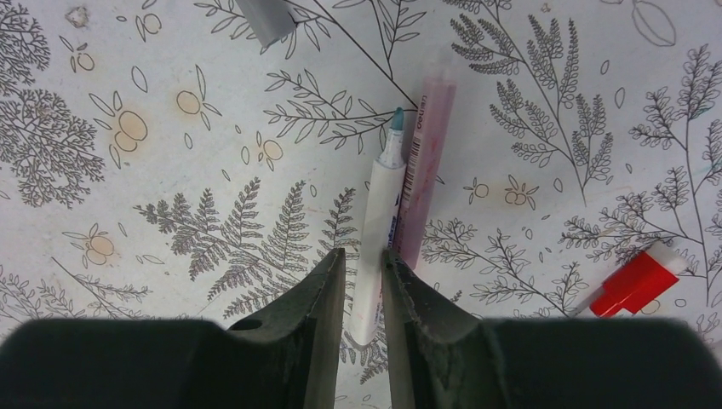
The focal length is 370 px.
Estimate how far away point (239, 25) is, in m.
0.121
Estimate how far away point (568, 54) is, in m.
0.124
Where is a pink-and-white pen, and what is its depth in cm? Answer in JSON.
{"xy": [439, 76], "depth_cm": 12.7}
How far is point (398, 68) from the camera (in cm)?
12.7
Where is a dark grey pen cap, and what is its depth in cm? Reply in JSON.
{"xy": [266, 23], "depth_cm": 11.9}
